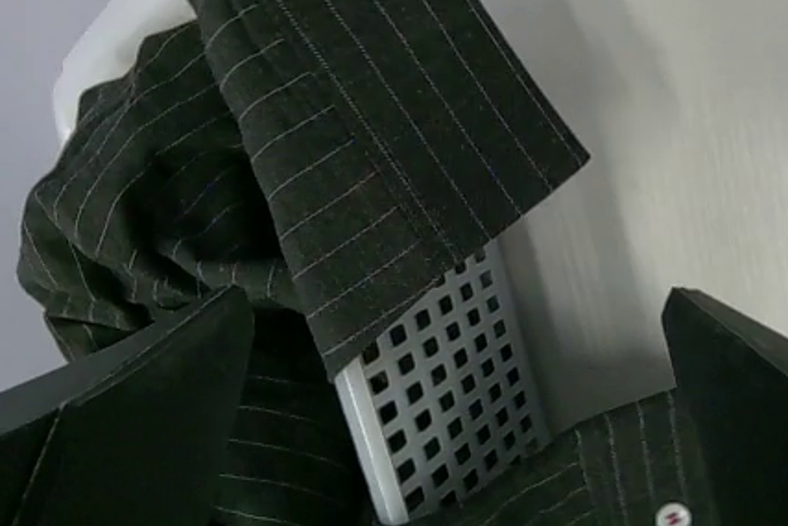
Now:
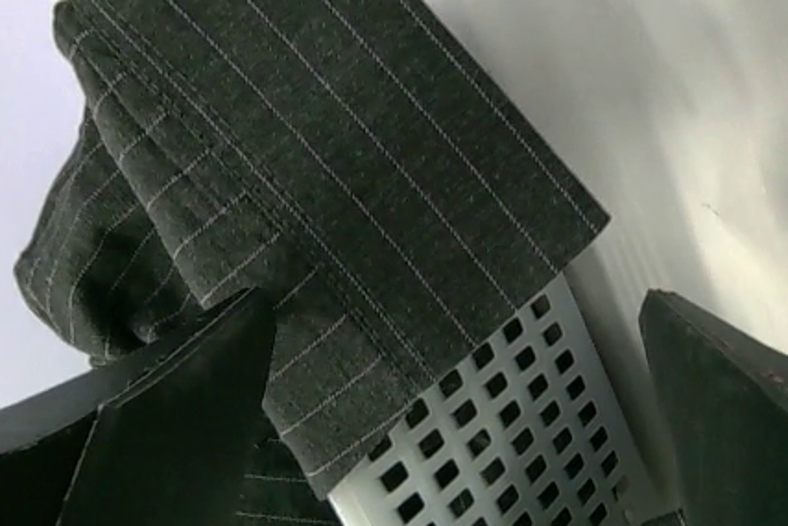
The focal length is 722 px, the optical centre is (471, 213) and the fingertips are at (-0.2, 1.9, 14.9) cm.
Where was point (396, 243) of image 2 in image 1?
[438, 160]
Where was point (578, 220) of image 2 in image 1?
[569, 156]
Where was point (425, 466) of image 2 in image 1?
[400, 380]
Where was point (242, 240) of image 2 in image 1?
[322, 142]
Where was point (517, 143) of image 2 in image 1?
[530, 100]
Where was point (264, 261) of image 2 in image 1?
[337, 160]
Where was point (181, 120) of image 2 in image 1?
[293, 46]
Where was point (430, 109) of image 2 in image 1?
[473, 69]
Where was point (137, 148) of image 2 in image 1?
[248, 64]
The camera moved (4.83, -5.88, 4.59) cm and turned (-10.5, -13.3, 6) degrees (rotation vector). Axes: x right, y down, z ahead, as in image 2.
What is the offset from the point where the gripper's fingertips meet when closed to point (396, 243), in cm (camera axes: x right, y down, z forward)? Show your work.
In image 1: (438, 160)
Lens distortion: small
With the camera's turn undone = (438, 160) rotated by (10.5, 13.3, -6) degrees = (596, 16)
Parallax in y = 16 - 243 = -227 px
Pixels from centre = 16 - 213 = -197 px
Depth = (focal length · move down - pixels from centre · move ahead) / parallax = (722 · (-5.88) - (-197) · 4.59) / (-227) = (-4245.36 - (-904.23)) / (-227) = -3341.13 / (-227) = 14.7 cm
Right of the camera = (x - centre x) · depth / focal length = (396 - 471) · 14.7 / 722 = -1.5 cm
Down from the camera = (y - centre y) · depth / focal length = (243 - 213) · 14.7 / 722 = 0.6 cm
From the fingertips = (right, down, depth) - fingertips = (-1.5, 0.6, 14.7) - (-0.2, 1.9, 14.9) = (-1.3, -1.3, -0.2) cm
Between the fingers? maybe
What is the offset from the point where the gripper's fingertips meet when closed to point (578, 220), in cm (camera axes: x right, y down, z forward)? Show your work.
In image 1: (569, 156)
Lens distortion: small
With the camera's turn undone = (569, 156) rotated by (10.5, 13.3, -6) degrees = (741, -9)
Parallax in y = -9 - 220 = -229 px
Pixels from centre = -9 - 213 = -222 px
Depth = (focal length · move down - pixels from centre · move ahead) / parallax = (722 · (-5.88) - (-222) · 4.59) / (-229) = (-4245.36 - (-1018.98)) / (-229) = -3226.38 / (-229) = 14.1 cm
Right of the camera = (x - centre x) · depth / focal length = (578 - 471) · 14.1 / 722 = 2.1 cm
Down from the camera = (y - centre y) · depth / focal length = (220 - 213) · 14.1 / 722 = 0.1 cm
From the fingertips = (right, down, depth) - fingertips = (2.1, 0.1, 14.1) - (-0.2, 1.9, 14.9) = (2.3, -1.8, -0.8) cm
Between the fingers? no
